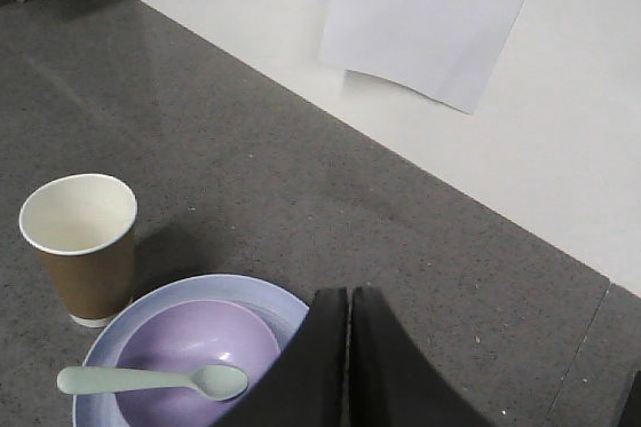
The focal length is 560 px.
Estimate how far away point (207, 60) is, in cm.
85.4
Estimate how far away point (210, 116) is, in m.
0.760
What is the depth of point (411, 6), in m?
0.615
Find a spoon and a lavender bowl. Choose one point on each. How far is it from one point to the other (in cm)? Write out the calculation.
Spoon: at (219, 382), depth: about 49.9 cm
Lavender bowl: at (188, 337), depth: about 50.7 cm
Offset across the image: about 4.9 cm
Depth offset = 50.7 - 49.9 = 0.8 cm
Straight-line distance = sqrt(offset across the image^2 + depth offset^2) = sqrt(4.9^2 + 0.8^2) = 5.0 cm
